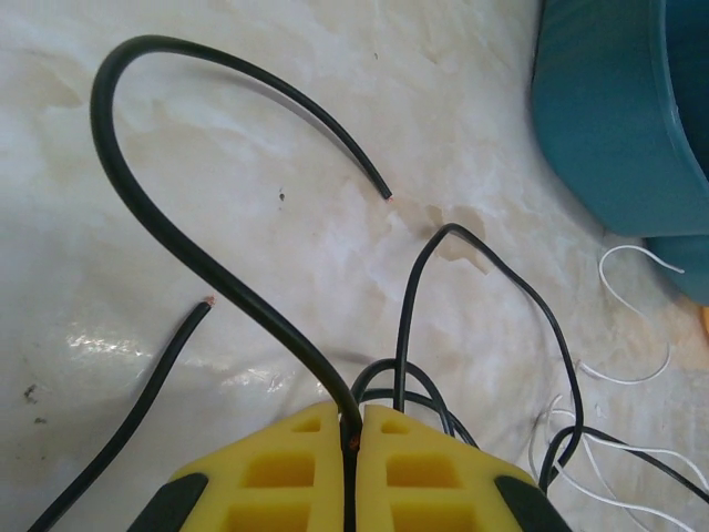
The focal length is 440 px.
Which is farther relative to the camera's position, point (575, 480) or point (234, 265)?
point (575, 480)

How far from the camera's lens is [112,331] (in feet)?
0.331

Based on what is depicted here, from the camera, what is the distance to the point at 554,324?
227mm

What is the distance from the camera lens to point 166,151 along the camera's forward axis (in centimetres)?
11.3

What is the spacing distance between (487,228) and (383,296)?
7.5 centimetres

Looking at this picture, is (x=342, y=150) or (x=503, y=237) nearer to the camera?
(x=342, y=150)

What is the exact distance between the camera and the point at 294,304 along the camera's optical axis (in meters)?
0.133

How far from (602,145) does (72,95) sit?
0.705 feet

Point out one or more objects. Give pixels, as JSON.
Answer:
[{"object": "black cable", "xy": [165, 237]}]

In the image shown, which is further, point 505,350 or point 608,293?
point 608,293

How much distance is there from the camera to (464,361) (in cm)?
18.2

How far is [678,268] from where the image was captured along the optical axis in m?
0.322

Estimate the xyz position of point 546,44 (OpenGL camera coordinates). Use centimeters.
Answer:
(10.8, 12.2, -23.3)

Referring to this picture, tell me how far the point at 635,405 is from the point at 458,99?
0.245 meters

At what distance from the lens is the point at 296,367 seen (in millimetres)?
131

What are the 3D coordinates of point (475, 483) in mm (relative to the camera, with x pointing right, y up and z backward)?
(18, -30, -62)

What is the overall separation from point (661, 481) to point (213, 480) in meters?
0.372

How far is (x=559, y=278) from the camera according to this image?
0.792ft
